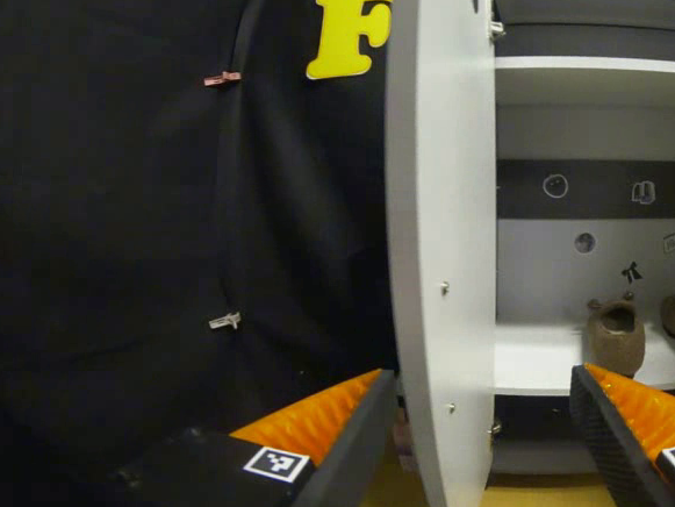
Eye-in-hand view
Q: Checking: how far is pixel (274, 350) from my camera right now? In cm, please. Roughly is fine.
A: It's 107 centimetres away.
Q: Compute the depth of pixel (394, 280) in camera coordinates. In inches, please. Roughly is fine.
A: 7 inches from the camera.
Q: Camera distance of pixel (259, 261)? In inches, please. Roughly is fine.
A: That's 41 inches.
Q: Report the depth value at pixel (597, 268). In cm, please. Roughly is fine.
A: Maybe 54 centimetres.
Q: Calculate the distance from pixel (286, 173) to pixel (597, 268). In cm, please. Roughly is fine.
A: The distance is about 78 centimetres.
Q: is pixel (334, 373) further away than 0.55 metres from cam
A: yes
